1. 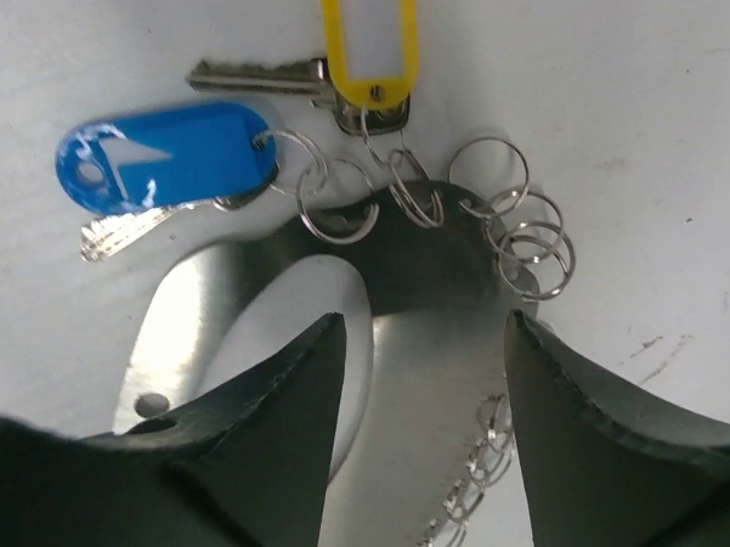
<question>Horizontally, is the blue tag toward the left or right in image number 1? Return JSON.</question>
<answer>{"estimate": "left"}</answer>
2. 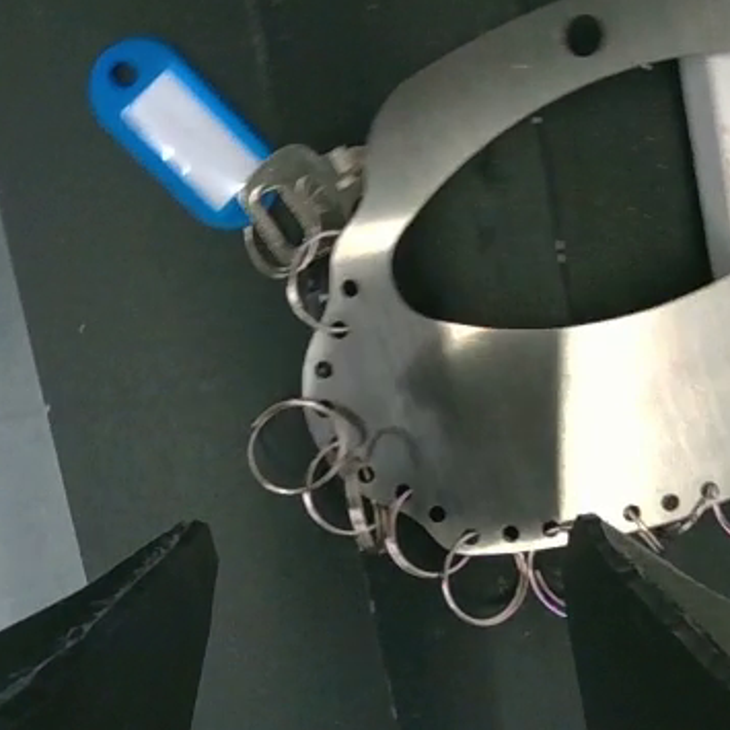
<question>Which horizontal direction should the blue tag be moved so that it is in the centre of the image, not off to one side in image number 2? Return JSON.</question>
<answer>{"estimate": "right"}</answer>
